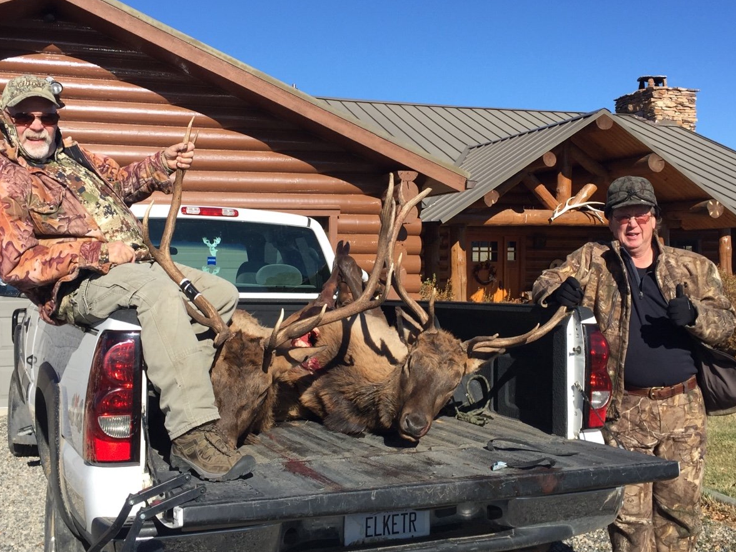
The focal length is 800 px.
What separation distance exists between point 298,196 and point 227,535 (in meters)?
8.23

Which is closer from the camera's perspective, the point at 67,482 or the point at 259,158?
the point at 67,482

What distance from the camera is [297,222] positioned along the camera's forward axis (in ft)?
20.2

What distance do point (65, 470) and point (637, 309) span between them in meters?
3.12

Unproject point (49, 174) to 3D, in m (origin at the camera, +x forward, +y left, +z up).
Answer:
(4.23, 1.69, 0.54)

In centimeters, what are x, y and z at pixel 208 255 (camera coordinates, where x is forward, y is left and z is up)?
(574, 115, 15)

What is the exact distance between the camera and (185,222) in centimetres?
569

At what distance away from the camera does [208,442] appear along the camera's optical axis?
3.36 meters

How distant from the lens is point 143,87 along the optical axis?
34.3ft

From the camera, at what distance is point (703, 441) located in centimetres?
447

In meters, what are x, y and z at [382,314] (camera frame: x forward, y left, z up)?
(5.80, -0.10, -0.28)

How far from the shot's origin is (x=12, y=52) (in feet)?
32.8

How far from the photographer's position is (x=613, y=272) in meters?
4.65

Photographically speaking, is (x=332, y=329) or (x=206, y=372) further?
(x=332, y=329)

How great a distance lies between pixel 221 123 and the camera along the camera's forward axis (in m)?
10.7

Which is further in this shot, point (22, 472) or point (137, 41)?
point (137, 41)

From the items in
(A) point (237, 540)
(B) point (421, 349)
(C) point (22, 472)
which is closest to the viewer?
(A) point (237, 540)

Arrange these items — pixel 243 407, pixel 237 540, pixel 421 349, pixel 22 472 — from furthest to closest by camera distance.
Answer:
1. pixel 22 472
2. pixel 421 349
3. pixel 243 407
4. pixel 237 540

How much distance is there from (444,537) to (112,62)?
8742 mm

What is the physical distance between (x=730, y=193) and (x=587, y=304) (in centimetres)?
1770

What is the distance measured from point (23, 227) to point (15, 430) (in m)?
4.59

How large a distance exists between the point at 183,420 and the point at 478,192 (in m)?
12.3

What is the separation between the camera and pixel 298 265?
19.7 ft
